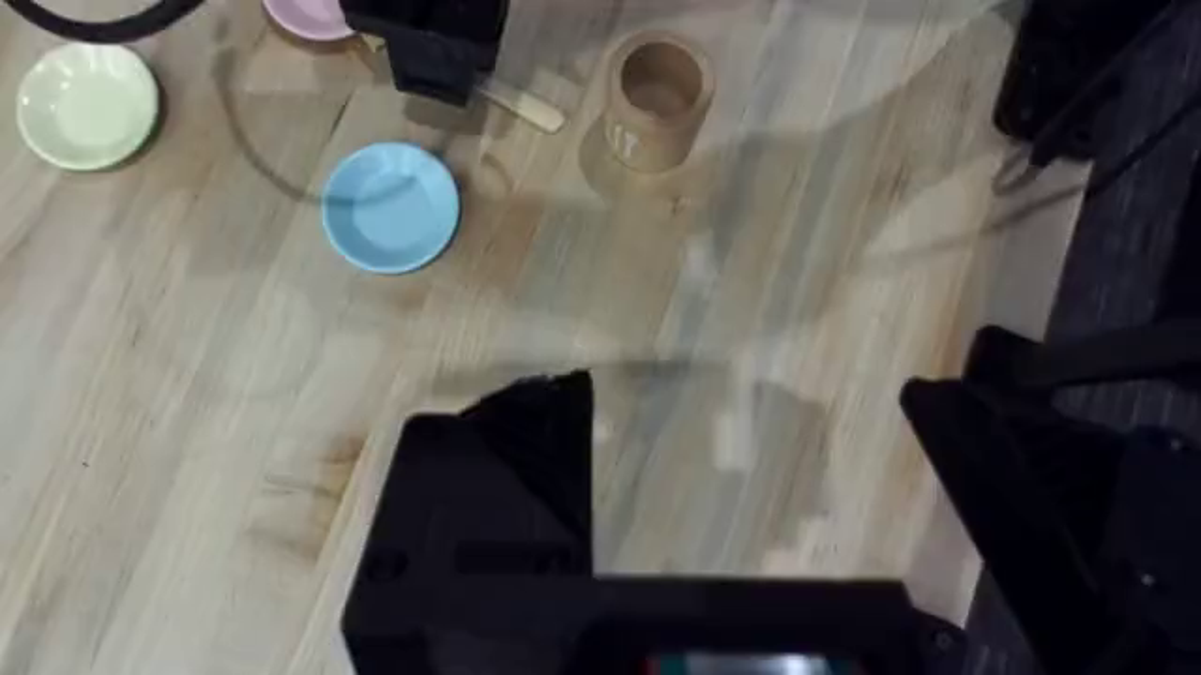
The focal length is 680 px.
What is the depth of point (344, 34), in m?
0.409
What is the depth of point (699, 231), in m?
0.416
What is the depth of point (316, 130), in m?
0.413
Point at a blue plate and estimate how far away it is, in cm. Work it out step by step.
Location: (389, 199)
Endpoints: (323, 208), (458, 208)
Apparent size = 458 - 323 = 135 px
Real size: about 7.8 cm
Distance = focal length * real size / apparent size = 680 * 7.8 / 135 = 39.3 cm
